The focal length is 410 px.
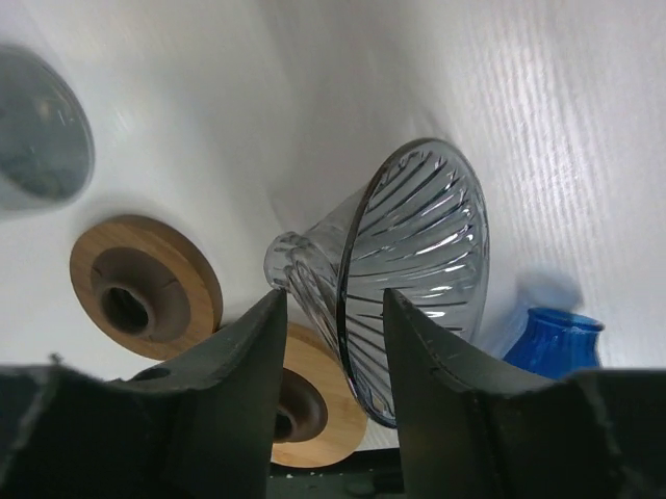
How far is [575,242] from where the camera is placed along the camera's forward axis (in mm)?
189

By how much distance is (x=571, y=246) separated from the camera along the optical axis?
0.191 metres

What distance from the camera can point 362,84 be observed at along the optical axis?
0.601ft

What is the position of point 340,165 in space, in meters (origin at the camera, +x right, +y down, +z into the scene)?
(0.004, -0.039, 0.201)

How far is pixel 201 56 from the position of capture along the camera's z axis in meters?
0.195

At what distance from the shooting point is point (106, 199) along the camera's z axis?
9.54 inches

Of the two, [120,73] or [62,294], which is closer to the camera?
[120,73]

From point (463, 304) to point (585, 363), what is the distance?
59 mm

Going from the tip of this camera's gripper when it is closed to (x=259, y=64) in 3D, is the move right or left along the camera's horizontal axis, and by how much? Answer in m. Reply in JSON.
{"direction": "left", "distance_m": 0.032}

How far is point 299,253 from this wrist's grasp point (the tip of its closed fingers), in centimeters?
6.3

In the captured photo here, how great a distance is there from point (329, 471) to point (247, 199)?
0.211 meters

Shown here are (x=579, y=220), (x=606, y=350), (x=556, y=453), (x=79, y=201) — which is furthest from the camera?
(x=79, y=201)

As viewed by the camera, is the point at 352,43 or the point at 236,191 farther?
the point at 236,191

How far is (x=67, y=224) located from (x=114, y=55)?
0.375 feet

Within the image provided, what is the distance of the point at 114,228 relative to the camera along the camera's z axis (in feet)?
0.776

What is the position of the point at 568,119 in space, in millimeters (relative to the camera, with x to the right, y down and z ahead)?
(100, -53, 170)

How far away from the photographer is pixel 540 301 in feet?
0.673

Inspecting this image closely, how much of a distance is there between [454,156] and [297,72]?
0.267 feet

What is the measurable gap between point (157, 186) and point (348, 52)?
0.420ft

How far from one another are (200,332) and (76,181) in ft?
0.379

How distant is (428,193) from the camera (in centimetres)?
18.6

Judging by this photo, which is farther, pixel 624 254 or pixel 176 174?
pixel 176 174

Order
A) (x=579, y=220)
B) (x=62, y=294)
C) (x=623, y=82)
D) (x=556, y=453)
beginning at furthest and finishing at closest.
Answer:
(x=62, y=294) → (x=579, y=220) → (x=623, y=82) → (x=556, y=453)

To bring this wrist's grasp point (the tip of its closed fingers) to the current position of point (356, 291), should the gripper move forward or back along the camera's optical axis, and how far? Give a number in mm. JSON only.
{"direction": "forward", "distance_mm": 46}

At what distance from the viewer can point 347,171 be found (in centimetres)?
20.1

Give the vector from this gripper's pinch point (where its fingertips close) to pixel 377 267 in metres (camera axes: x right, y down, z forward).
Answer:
(0.023, -0.006, 0.045)

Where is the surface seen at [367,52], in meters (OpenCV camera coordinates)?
(0.016, -0.084, 0.177)
